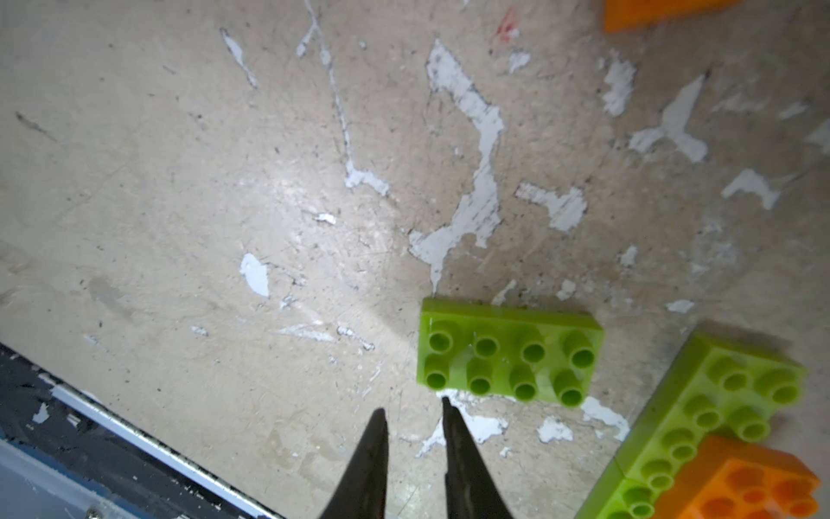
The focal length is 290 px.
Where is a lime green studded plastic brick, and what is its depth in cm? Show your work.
Location: (523, 354)
Edges: (505, 394), (513, 308)
Size in pixels = √((513 − 505)² + (394 − 308)²) = 86 px
Actual size ≈ 3.1 cm
Depth = focal length × actual size ÷ size in pixels = 290 × 3.1 ÷ 86 = 10.5 cm
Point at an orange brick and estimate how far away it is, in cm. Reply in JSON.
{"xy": [742, 480], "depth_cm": 10.1}
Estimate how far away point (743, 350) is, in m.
0.098
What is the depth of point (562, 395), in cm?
10.6
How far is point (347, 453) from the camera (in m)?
0.149
